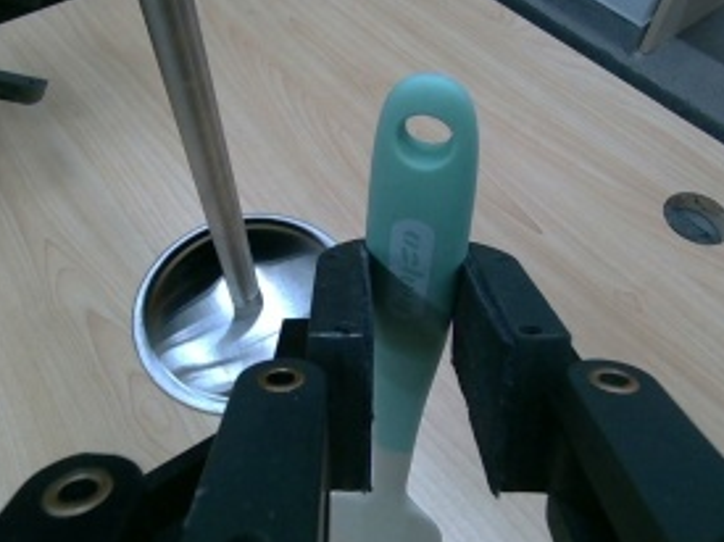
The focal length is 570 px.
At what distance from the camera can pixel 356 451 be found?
80 mm

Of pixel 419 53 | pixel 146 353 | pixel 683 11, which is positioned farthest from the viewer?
pixel 683 11

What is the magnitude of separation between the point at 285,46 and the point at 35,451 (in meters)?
0.383

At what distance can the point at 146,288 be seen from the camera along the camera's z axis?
1.201 ft

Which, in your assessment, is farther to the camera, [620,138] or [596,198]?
[620,138]

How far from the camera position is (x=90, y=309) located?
0.368 meters

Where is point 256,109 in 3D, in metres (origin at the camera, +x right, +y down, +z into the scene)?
(-0.088, -0.135, 0.473)

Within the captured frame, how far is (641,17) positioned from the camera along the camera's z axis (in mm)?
1373

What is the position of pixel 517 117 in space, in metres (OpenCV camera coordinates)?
(0.129, -0.128, 0.470)

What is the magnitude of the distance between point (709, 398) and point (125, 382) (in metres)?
0.347

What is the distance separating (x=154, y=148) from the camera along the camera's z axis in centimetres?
44.7

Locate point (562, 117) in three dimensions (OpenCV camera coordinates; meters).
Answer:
(0.166, -0.128, 0.471)

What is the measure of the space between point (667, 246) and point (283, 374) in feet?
1.307

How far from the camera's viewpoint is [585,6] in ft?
4.797

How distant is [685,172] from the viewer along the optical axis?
0.437 m

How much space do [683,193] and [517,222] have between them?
0.439ft

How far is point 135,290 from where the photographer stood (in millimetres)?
376

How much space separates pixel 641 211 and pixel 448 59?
0.216 m

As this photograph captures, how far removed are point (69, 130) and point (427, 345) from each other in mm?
442

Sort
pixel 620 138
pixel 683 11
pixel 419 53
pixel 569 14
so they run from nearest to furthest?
1. pixel 620 138
2. pixel 419 53
3. pixel 683 11
4. pixel 569 14

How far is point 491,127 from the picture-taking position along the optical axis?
46.3 cm

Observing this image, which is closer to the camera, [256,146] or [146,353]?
[146,353]

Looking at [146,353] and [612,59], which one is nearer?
[146,353]
